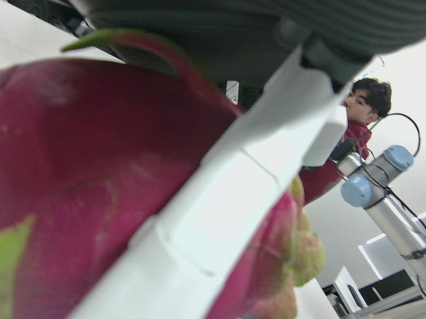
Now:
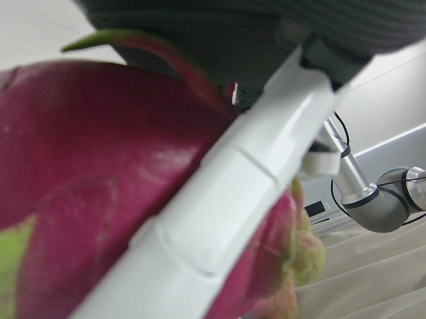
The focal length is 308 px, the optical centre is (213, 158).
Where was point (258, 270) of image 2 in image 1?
moved
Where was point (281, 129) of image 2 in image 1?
moved
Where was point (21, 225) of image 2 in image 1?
moved
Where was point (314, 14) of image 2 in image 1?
on the gripper
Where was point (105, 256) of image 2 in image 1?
moved
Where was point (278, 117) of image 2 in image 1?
moved
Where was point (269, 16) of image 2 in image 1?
on the gripper
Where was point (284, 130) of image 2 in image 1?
moved
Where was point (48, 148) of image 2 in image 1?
moved
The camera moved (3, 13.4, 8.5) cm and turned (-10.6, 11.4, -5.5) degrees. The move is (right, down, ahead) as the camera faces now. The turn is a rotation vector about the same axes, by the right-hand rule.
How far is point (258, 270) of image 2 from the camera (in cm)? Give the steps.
In image 1: it moved, so can't triangulate
Depth: about 8.7 cm
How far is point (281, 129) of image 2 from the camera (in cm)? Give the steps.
In image 1: it moved, so can't triangulate
Depth: about 6.5 cm
